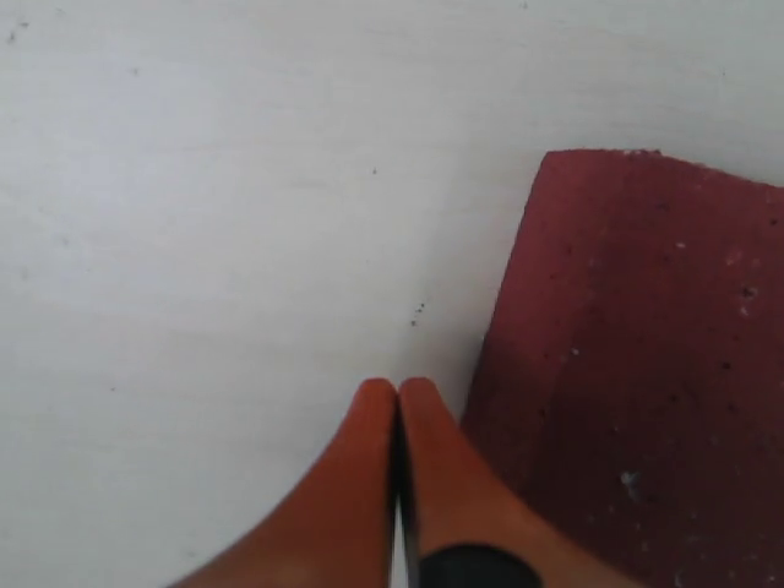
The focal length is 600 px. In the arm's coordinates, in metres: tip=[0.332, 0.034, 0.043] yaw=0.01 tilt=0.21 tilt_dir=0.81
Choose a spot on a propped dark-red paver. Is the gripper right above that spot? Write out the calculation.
Propped dark-red paver: at (627, 397)
Where the gripper would land: (370, 342)
Error right in the image ≈ 0.047 m
Error up in the image ≈ 0.004 m
Image right, in the arm's axes = (cos(yaw), sin(yaw)) = (cos(0.01), sin(0.01)) = (1.000, 0.010)
Image up, in the arm's axes = (-sin(yaw), cos(yaw)) = (-0.010, 1.000)
Move = error right · image right + error up · image up = 0.047 · (1.000, 0.010) + 0.004 · (-0.010, 1.000) = (0.047, 0.004) m
Target = tip + move = (0.332, 0.034) + (0.047, 0.004) = (0.379, 0.038) m
Length of the move = √(0.047² + 0.004²) = 0.047 m
Lined up (within 0.02 m)? 0.047 ≥ 0.02, so no
